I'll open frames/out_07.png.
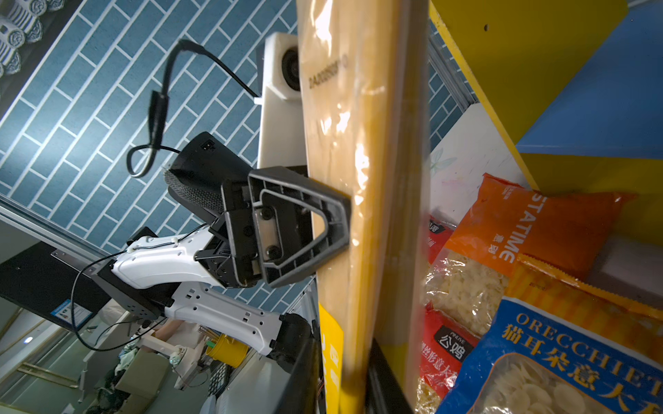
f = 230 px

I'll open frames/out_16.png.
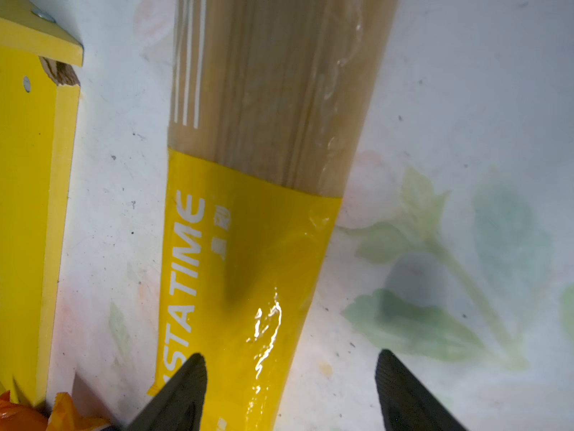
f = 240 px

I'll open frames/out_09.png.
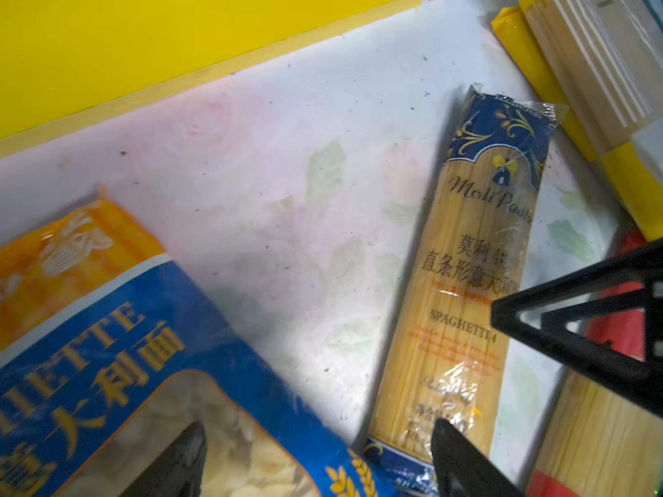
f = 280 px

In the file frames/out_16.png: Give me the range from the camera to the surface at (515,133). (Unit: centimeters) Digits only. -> 7.8
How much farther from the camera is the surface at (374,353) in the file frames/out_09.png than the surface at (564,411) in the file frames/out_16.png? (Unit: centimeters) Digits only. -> 11.0
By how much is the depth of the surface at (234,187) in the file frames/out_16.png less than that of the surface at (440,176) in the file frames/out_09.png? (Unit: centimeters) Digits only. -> 12.5
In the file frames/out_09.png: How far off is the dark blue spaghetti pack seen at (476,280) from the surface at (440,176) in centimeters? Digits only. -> 7.8
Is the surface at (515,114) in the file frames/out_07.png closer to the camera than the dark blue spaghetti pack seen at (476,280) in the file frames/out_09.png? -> No
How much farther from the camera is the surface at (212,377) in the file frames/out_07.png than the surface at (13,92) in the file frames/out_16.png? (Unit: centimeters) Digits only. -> 70.1
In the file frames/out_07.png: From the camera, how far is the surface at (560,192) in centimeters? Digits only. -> 32.0
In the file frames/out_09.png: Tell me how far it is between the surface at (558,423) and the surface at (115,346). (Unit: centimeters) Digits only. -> 29.0
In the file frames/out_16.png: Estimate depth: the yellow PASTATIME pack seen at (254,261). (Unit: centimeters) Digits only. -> 10.3
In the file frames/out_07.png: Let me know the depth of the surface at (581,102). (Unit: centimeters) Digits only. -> 26.1
